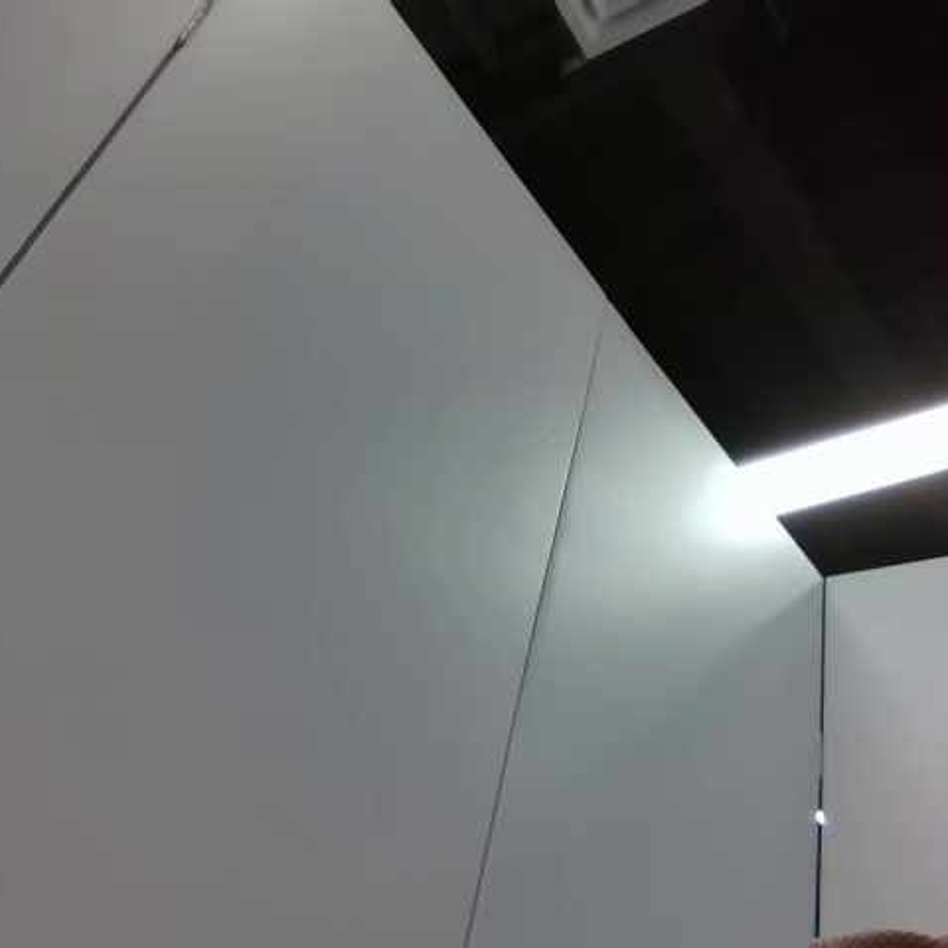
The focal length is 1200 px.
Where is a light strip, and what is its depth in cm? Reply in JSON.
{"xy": [923, 445], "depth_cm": 307.5}
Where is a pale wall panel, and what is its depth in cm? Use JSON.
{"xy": [194, 595], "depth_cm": 57.9}
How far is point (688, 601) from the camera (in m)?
0.99
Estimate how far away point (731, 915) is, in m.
0.91
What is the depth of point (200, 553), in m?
0.59
